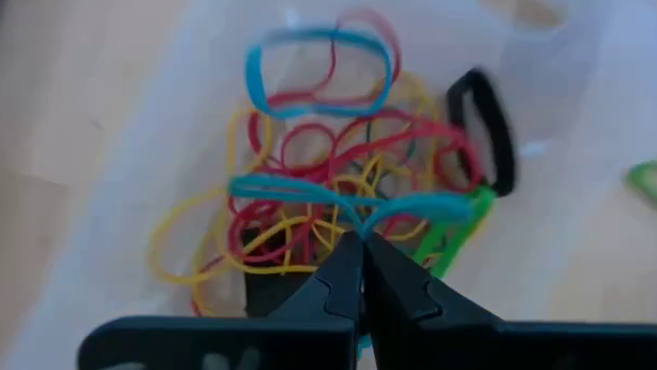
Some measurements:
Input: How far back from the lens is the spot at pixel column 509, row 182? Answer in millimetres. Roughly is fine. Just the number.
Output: 168
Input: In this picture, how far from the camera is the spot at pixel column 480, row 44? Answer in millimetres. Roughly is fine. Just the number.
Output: 168
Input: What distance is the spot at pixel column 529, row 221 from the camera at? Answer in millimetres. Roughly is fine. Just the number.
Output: 170
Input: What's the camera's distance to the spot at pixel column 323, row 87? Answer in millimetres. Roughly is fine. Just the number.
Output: 166
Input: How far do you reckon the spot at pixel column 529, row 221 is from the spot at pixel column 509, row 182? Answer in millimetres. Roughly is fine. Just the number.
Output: 22
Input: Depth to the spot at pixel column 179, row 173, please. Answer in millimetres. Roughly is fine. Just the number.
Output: 165
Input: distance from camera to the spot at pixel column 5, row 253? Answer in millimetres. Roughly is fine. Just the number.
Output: 164
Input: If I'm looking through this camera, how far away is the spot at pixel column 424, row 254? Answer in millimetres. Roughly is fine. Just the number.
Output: 160
